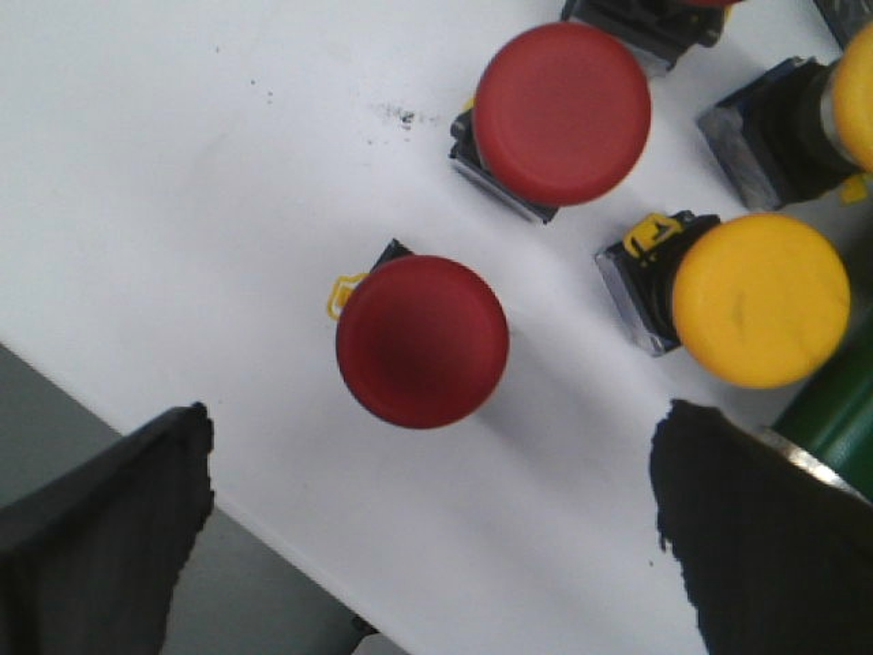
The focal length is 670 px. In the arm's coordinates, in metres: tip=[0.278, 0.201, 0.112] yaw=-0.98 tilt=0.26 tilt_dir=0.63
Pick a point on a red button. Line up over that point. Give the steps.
Red button: pixel (423, 341)
Going straight down, the gripper lands at: (433, 434)
Gap right in the image ≈ -0.003 m
Gap up in the image ≈ 0.020 m
Image right, in the arm's axes = (cos(yaw), sin(yaw)) = (cos(-0.98), sin(-0.98)) = (0.557, -0.830)
Image up, in the arm's axes = (-sin(yaw), cos(yaw)) = (0.830, 0.557)
Move = gap right * image right + gap up * image up = -0.003 * (0.557, -0.830) + 0.020 * (0.830, 0.557) = (0.015, 0.014) m
New position = tip + move = (0.278, 0.201) + (0.015, 0.014) = (0.293, 0.215) m
Length of the move = sqrt(0.015^2 + 0.014^2) = 0.021 m
Lined up already (within 0.02 m)? 0.021 >= 0.02, so no
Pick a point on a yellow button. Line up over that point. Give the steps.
Yellow button: pixel (757, 298)
Going straight down, the gripper lands at: (433, 434)
Gap right in the image ≈ 0.069 m
Gap up in the image ≈ 0.032 m
Image right, in the arm's axes = (cos(yaw), sin(yaw)) = (cos(-0.98), sin(-0.98)) = (0.557, -0.830)
Image up, in the arm's axes = (-sin(yaw), cos(yaw)) = (0.830, 0.557)
Move = gap right * image right + gap up * image up = 0.069 * (0.557, -0.830) + 0.032 * (0.830, 0.557) = (0.065, -0.039) m
New position = tip + move = (0.278, 0.201) + (0.065, -0.039) = (0.343, 0.162) m
Length of the move = sqrt(0.065^2 + (-0.039)^2) = 0.076 m
Lined up already (within 0.02 m)? 0.076 >= 0.02, so no
